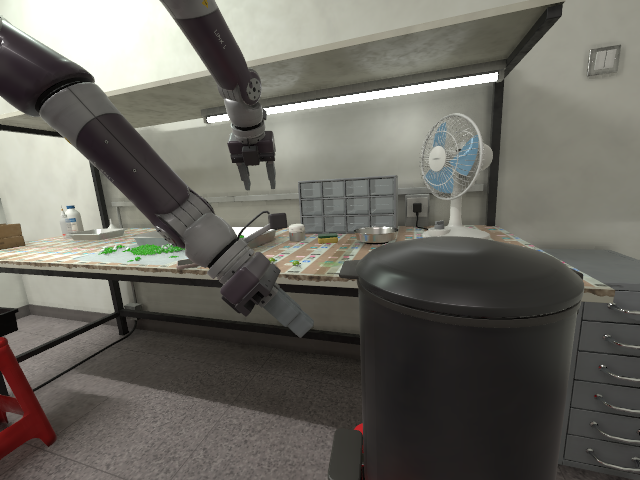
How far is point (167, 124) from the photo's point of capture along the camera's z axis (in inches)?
62.42

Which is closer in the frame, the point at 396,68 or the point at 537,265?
the point at 537,265

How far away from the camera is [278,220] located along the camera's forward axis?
396 millimetres

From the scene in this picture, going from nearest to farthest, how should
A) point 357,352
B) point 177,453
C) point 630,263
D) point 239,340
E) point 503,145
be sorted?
1. point 630,263
2. point 177,453
3. point 503,145
4. point 357,352
5. point 239,340

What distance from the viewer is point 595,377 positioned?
82.8cm

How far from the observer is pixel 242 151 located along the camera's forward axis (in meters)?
0.585

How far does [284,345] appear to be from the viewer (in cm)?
163.3

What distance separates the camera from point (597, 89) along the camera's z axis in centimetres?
100.9

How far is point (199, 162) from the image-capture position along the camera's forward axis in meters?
1.572

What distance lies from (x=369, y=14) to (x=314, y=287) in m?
1.179

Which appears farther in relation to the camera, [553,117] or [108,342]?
[108,342]

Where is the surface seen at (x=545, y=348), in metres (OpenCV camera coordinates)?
(0.206, 0.099, 0.258)

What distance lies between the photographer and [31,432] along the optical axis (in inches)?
40.82

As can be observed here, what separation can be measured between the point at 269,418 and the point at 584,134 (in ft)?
5.361

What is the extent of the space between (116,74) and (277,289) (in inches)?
76.07

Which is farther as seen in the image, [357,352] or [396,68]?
[357,352]

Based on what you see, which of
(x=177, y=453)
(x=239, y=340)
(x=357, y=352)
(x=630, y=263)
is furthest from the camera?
(x=239, y=340)

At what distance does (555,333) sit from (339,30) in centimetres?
139.1

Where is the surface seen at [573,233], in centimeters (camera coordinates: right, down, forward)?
(100.1, -2.6, 111.5)

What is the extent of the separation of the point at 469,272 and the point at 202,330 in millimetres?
1852

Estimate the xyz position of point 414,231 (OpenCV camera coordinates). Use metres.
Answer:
(0.379, -0.034, 1.134)

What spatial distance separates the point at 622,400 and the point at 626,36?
1.177 m

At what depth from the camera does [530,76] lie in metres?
1.058
